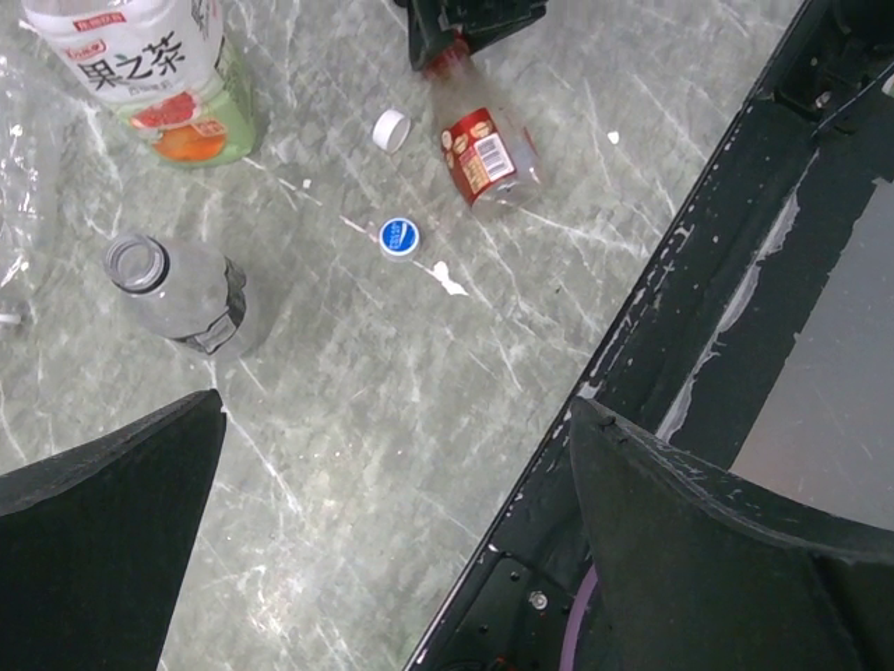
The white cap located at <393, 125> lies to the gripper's left.
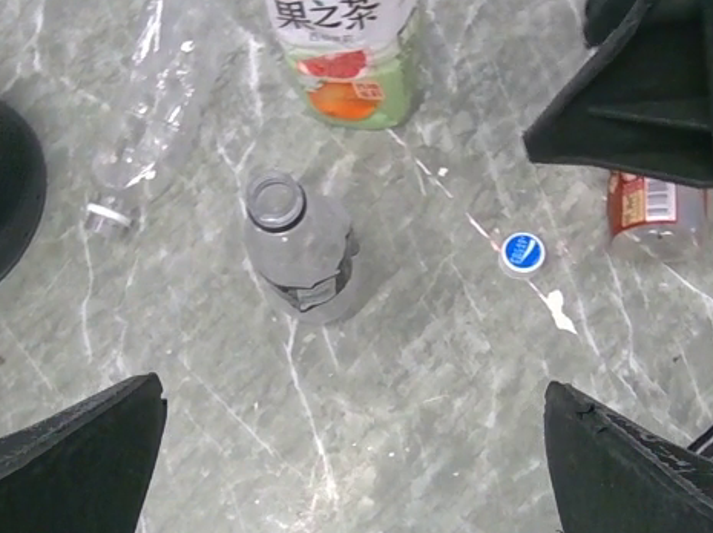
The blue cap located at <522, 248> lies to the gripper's right.
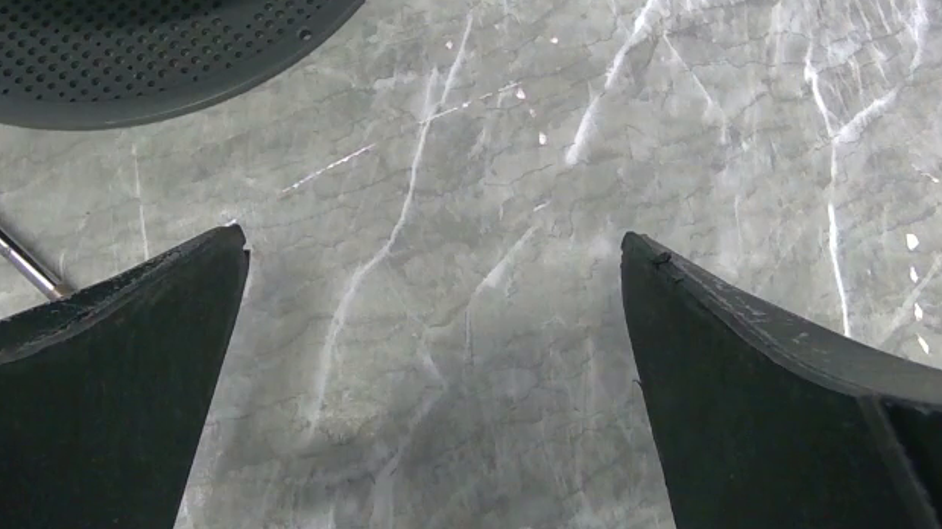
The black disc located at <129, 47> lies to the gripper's left.
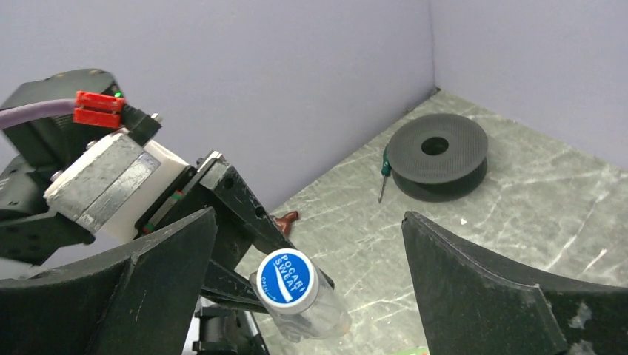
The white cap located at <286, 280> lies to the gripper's left.
